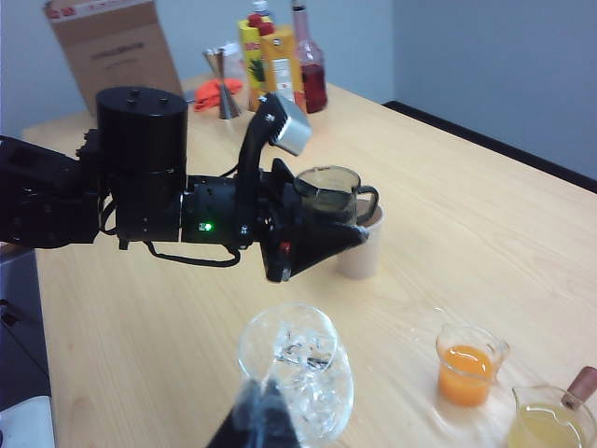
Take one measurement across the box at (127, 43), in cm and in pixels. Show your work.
Physical span ≈ 21.9 cm
Edges: (67, 62), (163, 32)
Span in pixels = √((163 - 67)² + (62 - 32)²) = 101 px
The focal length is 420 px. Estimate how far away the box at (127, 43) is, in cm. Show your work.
Depth = focal length × physical span / span in pixels = 420 × 21.9 / 101 = 91.1 cm
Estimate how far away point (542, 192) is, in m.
0.683
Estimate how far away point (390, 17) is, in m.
2.287
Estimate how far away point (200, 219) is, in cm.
32.7
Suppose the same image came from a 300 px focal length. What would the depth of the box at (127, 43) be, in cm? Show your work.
Depth = focal length × physical span / span in pixels = 300 × 21.9 / 101 = 65.0 cm
